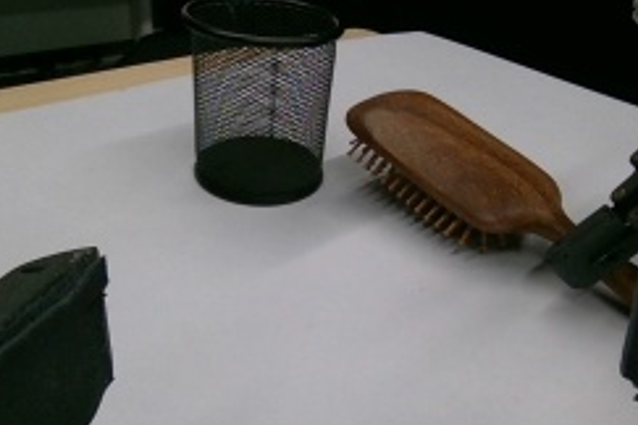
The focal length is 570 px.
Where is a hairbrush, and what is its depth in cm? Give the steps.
Pixel: (445, 156)
Opposite edges: (423, 223), (485, 132)
Size in pixels = √((485 - 423)² + (223 - 132)²) = 110 px
Actual size ≈ 6.6 cm
Distance = focal length × actual size / size in pixels = 570 × 6.6 / 110 = 34.2 cm
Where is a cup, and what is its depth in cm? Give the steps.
Pixel: (261, 98)
Opposite edges: (195, 101), (329, 101)
Size in pixels = 329 - 195 = 134 px
Actual size ≈ 7.6 cm
Distance = focal length × actual size / size in pixels = 570 × 7.6 / 134 = 32.3 cm
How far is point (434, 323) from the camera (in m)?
0.279
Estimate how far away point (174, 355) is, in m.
0.245
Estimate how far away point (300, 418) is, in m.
0.227
